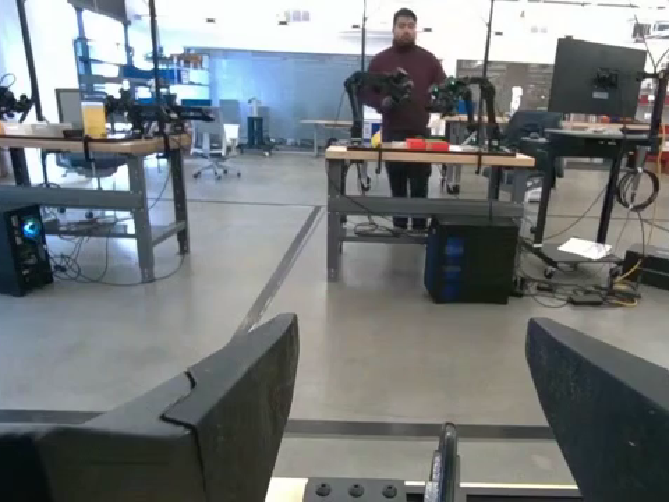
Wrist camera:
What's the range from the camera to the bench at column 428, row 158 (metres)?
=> 2.08 m
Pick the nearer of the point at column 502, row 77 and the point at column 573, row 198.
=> the point at column 573, row 198
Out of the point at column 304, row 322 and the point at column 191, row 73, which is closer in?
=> the point at column 304, row 322
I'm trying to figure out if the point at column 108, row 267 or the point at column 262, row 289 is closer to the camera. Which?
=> the point at column 262, row 289
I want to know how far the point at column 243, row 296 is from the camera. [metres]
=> 2.45 m
